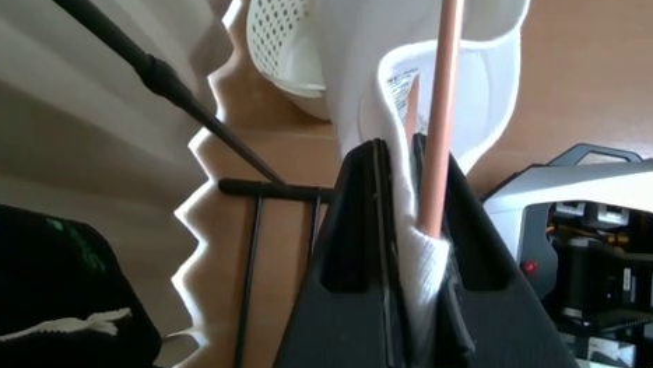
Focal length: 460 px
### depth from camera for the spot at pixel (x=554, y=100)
Around 47 inches

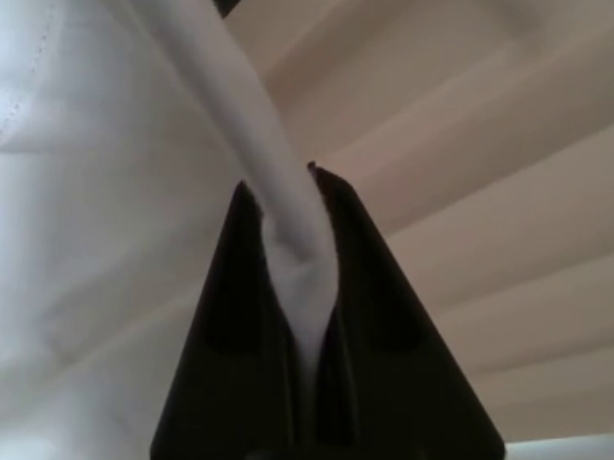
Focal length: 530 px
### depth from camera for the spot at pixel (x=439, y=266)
Around 30 inches

